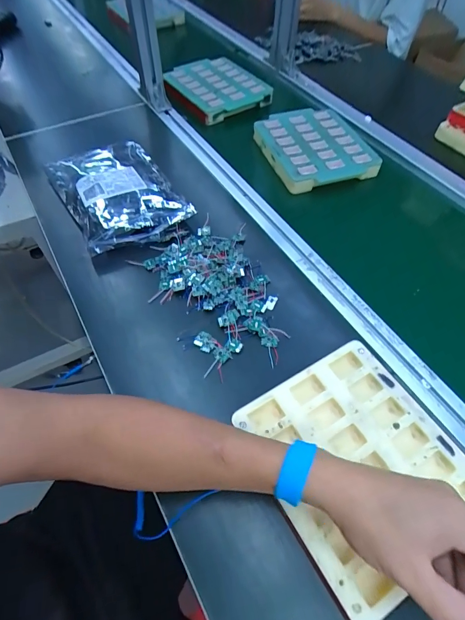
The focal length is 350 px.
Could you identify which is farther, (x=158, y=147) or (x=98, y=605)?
(x=158, y=147)

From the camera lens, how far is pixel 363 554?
9.40 inches

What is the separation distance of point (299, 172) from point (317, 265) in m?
0.207

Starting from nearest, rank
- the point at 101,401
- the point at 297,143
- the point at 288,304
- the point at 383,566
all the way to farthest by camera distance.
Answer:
the point at 383,566
the point at 101,401
the point at 288,304
the point at 297,143

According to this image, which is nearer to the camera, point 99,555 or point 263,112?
point 99,555

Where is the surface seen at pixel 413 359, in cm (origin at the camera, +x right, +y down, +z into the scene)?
(22.2, 6.0, 42.6)

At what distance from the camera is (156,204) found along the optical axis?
53.5cm

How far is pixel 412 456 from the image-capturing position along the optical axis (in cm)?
34.1

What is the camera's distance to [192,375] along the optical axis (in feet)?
1.350

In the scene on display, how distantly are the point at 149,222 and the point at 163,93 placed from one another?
0.444m

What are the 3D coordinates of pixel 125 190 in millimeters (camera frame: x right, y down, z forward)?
(-166, -185, 539)

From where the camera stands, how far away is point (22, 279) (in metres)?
1.384

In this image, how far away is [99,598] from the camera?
1.131ft

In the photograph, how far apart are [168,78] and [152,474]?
0.872 meters

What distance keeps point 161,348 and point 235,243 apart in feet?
0.642

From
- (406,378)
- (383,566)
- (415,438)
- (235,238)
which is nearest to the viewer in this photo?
(383,566)

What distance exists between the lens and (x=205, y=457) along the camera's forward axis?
284 millimetres

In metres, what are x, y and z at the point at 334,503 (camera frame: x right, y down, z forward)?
(0.073, 0.139, 0.250)

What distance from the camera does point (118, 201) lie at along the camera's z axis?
0.534 m

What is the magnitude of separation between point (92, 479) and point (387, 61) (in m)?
1.487

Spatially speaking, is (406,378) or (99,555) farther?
(406,378)

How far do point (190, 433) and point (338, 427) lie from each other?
159 millimetres

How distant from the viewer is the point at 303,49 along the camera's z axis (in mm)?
905
